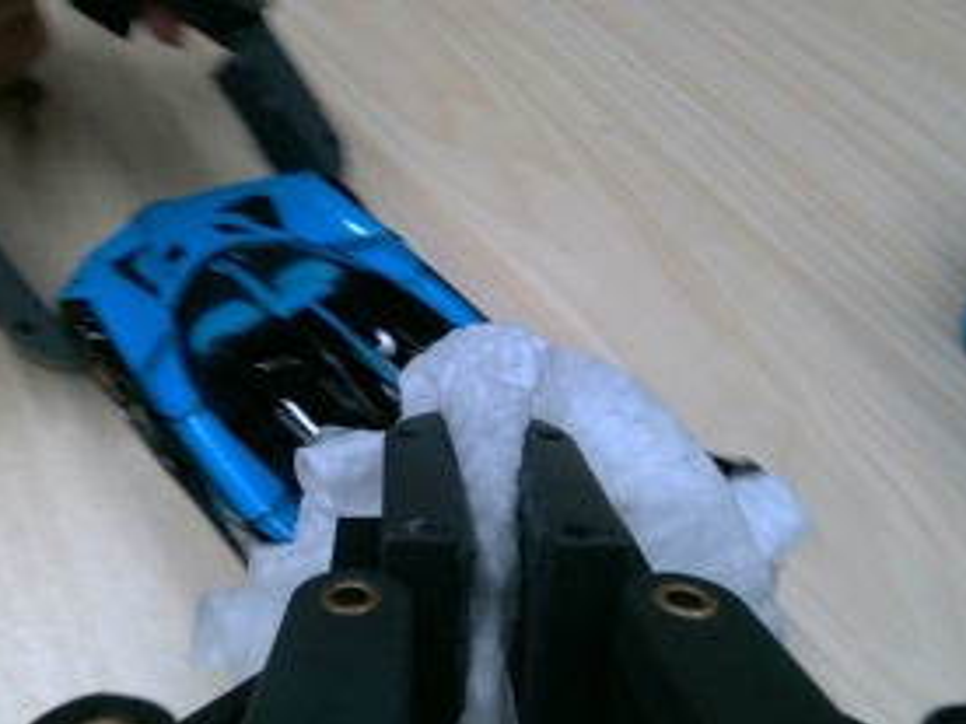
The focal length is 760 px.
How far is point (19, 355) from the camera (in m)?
0.171
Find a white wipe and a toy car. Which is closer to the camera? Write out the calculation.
White wipe: at (719, 526), depth ≈ 9.7 cm
Toy car: at (253, 306), depth ≈ 15.2 cm
Comparison: 9.7 < 15.2
Closer to the camera: white wipe
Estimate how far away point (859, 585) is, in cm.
14.4
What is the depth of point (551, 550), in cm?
7.3
